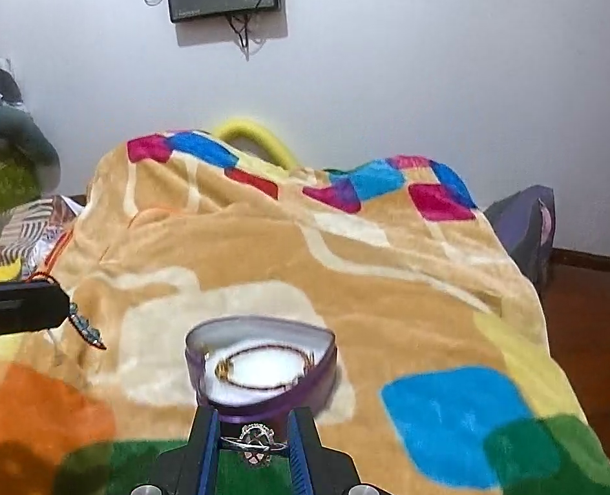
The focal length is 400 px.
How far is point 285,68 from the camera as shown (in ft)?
4.535

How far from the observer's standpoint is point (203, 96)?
1.451 meters

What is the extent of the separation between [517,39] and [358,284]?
1431mm

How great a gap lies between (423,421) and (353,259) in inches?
7.73

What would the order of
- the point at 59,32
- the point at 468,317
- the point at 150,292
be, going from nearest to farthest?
the point at 468,317 < the point at 150,292 < the point at 59,32

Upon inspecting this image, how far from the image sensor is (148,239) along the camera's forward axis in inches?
16.98

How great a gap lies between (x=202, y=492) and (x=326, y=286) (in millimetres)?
289

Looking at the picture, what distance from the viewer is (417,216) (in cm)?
69.9

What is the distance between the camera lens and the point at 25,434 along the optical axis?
0.564 feet

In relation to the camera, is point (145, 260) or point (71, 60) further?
point (71, 60)

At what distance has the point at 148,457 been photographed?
193 mm

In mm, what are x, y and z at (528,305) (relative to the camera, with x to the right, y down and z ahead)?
(314, 65, 490)

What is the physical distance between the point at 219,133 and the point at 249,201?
3.108ft

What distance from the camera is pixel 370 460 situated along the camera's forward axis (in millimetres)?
195

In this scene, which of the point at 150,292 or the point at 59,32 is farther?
the point at 59,32

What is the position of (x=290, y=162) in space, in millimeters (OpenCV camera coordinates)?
(-49, -326, 1507)

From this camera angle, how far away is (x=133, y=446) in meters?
0.198

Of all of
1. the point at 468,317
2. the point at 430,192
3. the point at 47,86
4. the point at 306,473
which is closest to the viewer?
the point at 306,473

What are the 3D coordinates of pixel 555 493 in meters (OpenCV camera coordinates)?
(0.155, 0.131, 0.168)

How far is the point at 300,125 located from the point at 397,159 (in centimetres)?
75.4

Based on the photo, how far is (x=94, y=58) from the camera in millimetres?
1374

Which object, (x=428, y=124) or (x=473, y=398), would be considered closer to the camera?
(x=473, y=398)

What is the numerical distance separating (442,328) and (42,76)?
6.144 feet
